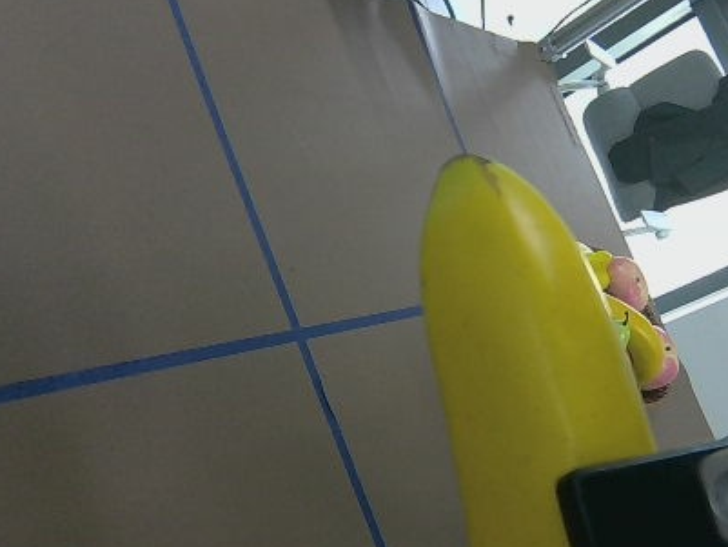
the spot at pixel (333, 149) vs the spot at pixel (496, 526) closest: The spot at pixel (496, 526).
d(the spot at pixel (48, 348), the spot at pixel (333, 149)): 15 in.
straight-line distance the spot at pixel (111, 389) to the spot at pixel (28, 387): 2 in.
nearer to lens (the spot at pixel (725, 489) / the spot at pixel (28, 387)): The spot at pixel (725, 489).
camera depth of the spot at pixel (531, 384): 7 in.
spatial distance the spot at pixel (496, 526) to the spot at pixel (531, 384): 1 in.
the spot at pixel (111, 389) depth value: 22 in.
